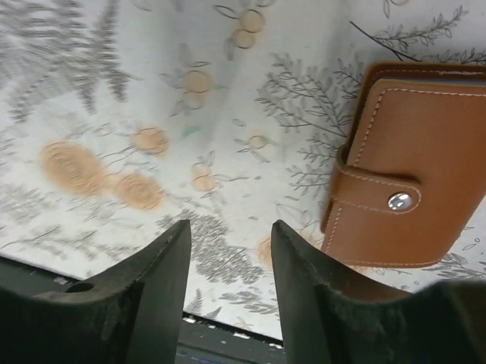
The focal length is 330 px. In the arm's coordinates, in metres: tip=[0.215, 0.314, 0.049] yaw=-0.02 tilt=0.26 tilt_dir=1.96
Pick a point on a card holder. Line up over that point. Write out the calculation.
Card holder: at (446, 115)
Spot straight below the gripper: (239, 170)
Offset right in the picture ≈ 0.082 m
Offset up in the picture ≈ 0.051 m
Picture right, in the arm's axes = (cos(yaw), sin(yaw)) = (cos(-0.02), sin(-0.02)) = (1.000, -0.020)
Picture up, in the arm's axes = (-sin(yaw), cos(yaw)) = (0.020, 1.000)
Move = offset right × picture right + offset up × picture up = 0.082 × (1.000, -0.020) + 0.051 × (0.020, 1.000) = (0.083, 0.049) m
New position = tip + move = (0.215, 0.314) + (0.083, 0.049) = (0.298, 0.363) m
Length of the move = √(0.083² + 0.049²) = 0.096 m
Lined up before the move (within 0.02 m)? 0.096 ≥ 0.02, so no
